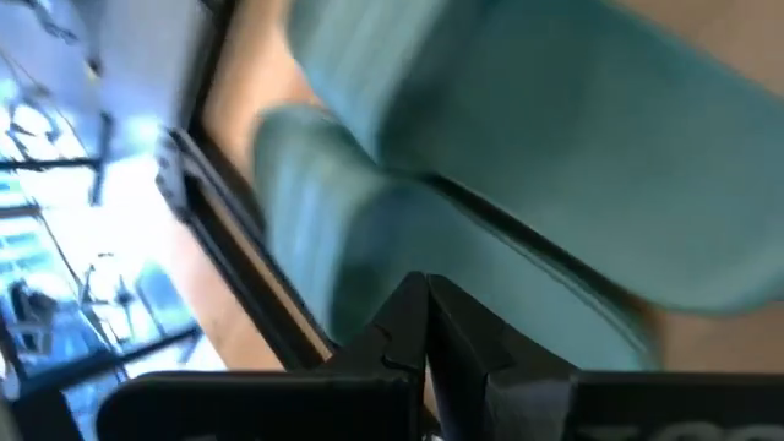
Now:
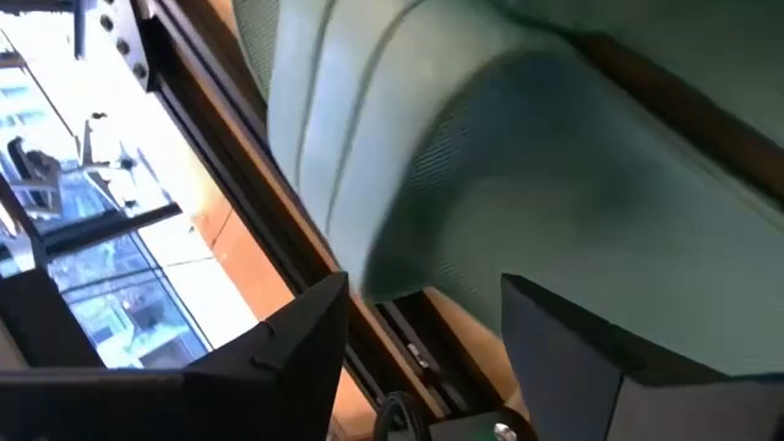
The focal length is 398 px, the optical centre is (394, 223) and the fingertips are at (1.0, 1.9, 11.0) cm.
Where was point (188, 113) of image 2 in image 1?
[211, 236]
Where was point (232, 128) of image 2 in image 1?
[242, 245]
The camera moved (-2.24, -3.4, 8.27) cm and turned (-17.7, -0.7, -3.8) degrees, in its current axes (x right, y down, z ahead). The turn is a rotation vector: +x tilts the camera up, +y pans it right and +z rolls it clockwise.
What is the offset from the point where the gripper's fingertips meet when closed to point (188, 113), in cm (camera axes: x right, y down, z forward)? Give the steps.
Match in image 1: (211, 236)
Lens distortion: small
Without the rotation = (211, 236) rotated by (17.7, 0.7, 3.8) degrees = (213, 98)
Parallax in x = 213 - 188 = 25 px
Pixels from centre = 213 - 394 = -181 px
Depth = (focal length · move right - pixels from centre · move ahead) / parallax = (398 · (-2.24) - (-181) · 8.27) / 25 = (-891.52 - (-1496.87)) / 25 = 605.35 / 25 = 24.2 cm
Right of the camera ≈ -12.7 cm
Down from the camera ≈ -6.8 cm
From the fingertips = (right, down, depth) - fingertips = (-12.7, -6.8, 24.2) - (1.0, 1.9, 11.0) = (-13.7, -8.7, 13.2) cm
Would the fingertips close on that exact spot? no
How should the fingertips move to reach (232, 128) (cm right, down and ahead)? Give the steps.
Match in image 1: (242, 245)
Lens distortion: small, but there's too little parallax to triangulate reliably
Depth ≈ 23.9 cm
Right of the camera = (x - centre x) · depth / focal length = (232 - 394) · 23.9 / 398 = -9.7 cm
Down from the camera = (y - centre y) · depth / focal length = (128 - 223) · 23.9 / 398 = -5.7 cm
From the fingertips = (right, down, depth) - fingertips = (-9.7, -5.7, 23.9) - (1.0, 1.9, 11.0) = (-10.7, -7.6, 12.9) cm
Would the fingertips close on that exact spot? no
